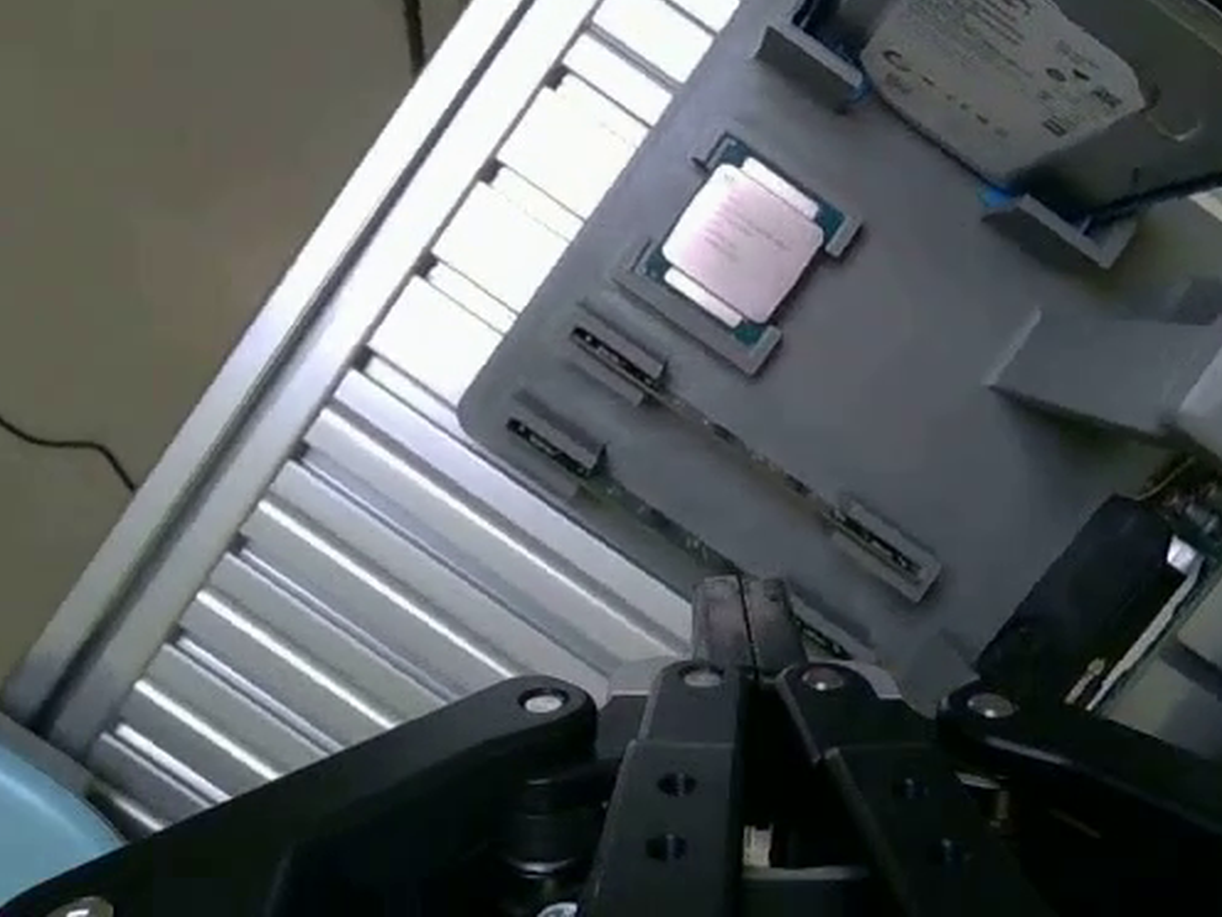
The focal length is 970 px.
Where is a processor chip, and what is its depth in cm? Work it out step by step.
Position in the image: (745, 245)
Edge pixels: (688, 205), (796, 279)
Size in the image = √((796 − 688)² + (279 − 205)²) = 131 px
True size ≈ 4.2 cm
Distance from the camera = focal length × true size / size in the image = 970 × 4.2 / 131 = 31.1 cm
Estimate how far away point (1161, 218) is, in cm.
32.8
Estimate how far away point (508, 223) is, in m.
0.34
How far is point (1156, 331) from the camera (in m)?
0.24
